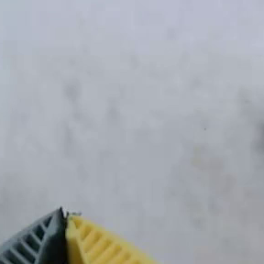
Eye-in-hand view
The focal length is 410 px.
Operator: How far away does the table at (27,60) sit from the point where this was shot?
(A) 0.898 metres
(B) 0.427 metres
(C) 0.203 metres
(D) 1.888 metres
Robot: C
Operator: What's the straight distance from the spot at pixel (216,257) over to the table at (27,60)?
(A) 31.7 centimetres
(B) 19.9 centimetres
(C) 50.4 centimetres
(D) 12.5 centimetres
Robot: D
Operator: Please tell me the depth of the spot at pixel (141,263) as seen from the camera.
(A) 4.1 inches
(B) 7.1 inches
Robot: A
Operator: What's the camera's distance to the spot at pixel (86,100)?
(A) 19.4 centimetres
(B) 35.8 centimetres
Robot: A
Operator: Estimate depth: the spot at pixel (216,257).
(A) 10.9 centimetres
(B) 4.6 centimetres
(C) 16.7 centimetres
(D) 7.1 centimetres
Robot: C
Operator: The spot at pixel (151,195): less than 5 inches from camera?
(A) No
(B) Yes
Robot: A
